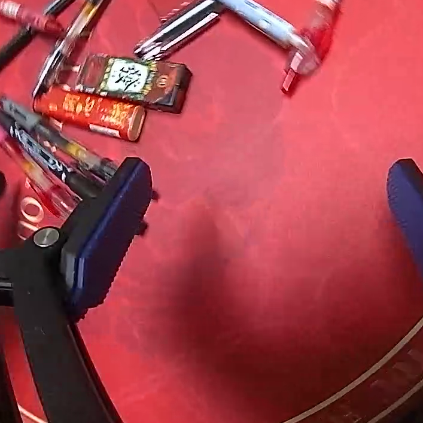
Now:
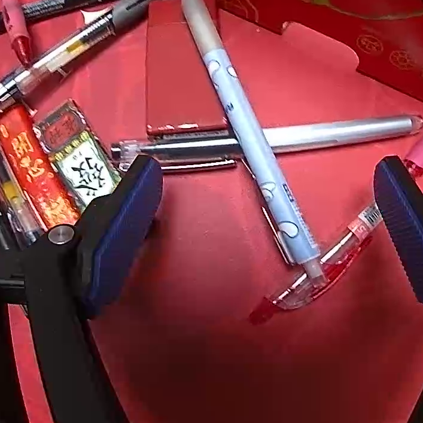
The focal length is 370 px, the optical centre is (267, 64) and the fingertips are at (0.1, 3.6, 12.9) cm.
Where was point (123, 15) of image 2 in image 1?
out of view
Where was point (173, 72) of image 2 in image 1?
out of view
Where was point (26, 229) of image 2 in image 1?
[94, 164]
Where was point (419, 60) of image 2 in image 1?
out of view
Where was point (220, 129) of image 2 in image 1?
out of view
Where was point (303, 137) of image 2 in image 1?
out of view
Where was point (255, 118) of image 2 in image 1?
out of view
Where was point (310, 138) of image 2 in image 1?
out of view
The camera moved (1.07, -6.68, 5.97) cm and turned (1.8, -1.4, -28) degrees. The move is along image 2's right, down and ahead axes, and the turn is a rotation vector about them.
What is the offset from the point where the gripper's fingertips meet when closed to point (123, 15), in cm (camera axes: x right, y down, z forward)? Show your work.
Same point in image 1: out of view, so can't triangulate
Depth ~ 16.5 cm
Right of the camera ~ -6.8 cm
Down from the camera ~ -2.3 cm
From the fingertips = (right, down, depth) - fingertips = (-6.8, -2.3, 16.5) - (0.1, 3.6, 12.9) = (-6.9, -5.9, 3.6) cm
Between the fingers? no
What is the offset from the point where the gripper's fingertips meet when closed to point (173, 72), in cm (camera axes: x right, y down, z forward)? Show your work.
Same point in image 1: out of view, so can't triangulate
Depth ~ 15.2 cm
Right of the camera = (x - centre x) * depth / focal length = (173 - 267) * 15.2 / 370 = -3.9 cm
Down from the camera = (y - centre y) * depth / focal length = (72 - 64) * 15.2 / 370 = 0.3 cm
From the fingertips = (right, down, depth) - fingertips = (-3.9, 0.3, 15.2) - (0.1, 3.6, 12.9) = (-4.0, -3.3, 2.3) cm
Between the fingers? no
